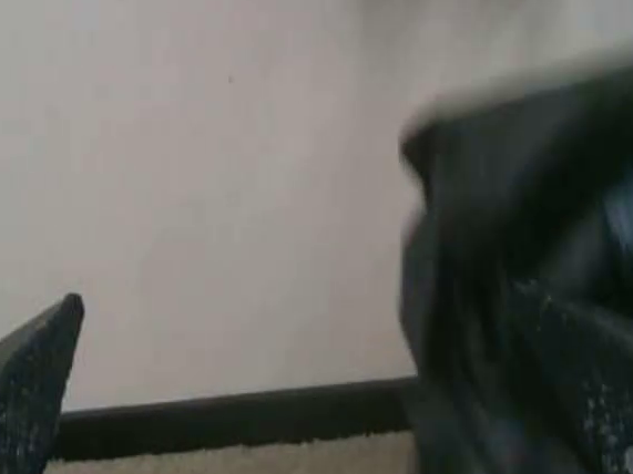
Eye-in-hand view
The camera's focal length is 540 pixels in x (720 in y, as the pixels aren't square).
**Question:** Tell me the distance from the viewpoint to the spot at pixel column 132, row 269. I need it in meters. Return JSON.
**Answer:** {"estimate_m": 0.576}

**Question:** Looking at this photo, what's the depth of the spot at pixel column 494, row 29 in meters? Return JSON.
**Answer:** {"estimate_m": 0.544}

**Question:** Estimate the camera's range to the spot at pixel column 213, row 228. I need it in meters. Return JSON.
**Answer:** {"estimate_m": 0.573}

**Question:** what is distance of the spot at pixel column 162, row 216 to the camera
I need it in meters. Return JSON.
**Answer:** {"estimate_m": 0.563}

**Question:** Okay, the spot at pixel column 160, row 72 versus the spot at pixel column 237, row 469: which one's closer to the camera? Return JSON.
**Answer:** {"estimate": "spot at pixel column 160, row 72"}

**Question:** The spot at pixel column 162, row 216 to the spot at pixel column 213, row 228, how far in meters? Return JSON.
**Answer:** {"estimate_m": 0.055}

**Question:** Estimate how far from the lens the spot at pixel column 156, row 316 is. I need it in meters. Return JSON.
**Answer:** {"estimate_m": 0.596}

